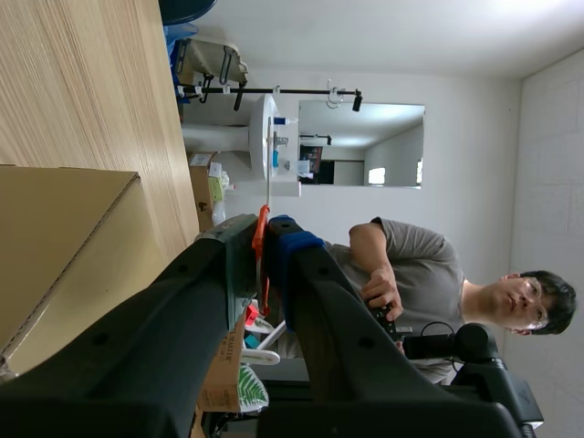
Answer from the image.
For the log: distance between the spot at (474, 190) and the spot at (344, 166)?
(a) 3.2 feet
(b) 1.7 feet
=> a
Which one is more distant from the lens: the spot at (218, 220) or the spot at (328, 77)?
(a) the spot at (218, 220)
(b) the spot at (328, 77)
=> b
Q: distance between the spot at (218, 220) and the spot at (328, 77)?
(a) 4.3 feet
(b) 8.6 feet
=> a
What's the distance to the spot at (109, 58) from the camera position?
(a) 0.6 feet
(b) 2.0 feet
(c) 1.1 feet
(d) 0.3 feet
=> c
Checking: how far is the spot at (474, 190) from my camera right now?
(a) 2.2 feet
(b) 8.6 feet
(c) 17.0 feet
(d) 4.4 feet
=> b
